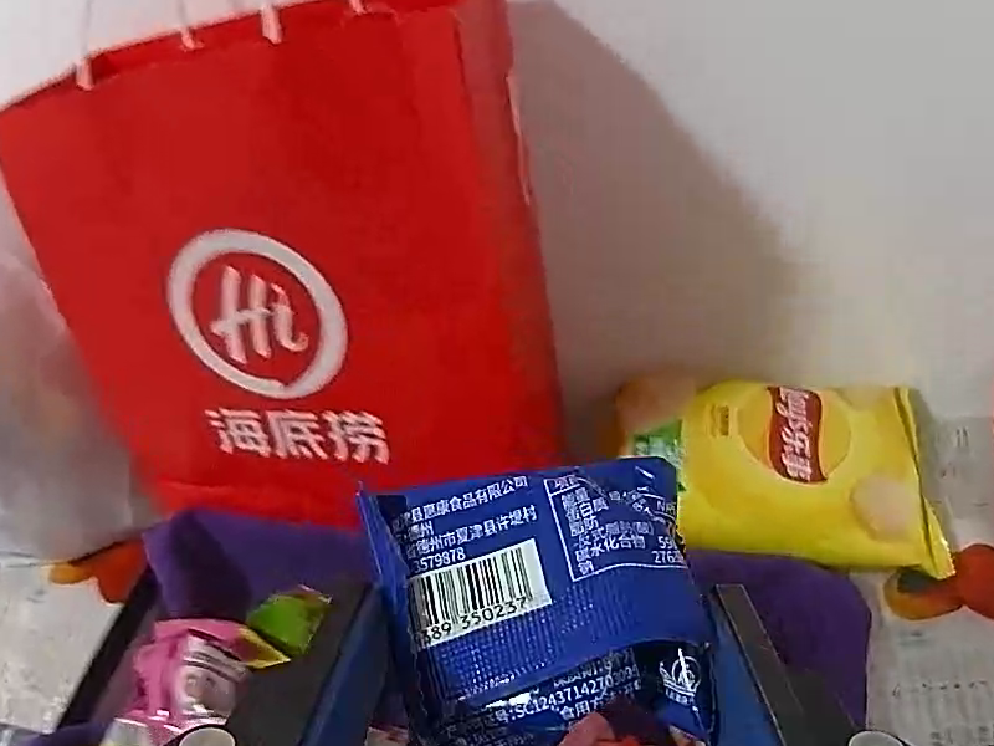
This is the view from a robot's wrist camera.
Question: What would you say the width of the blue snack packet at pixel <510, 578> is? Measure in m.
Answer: It's about 0.045 m across.

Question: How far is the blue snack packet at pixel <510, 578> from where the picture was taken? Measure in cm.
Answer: 11.2 cm.

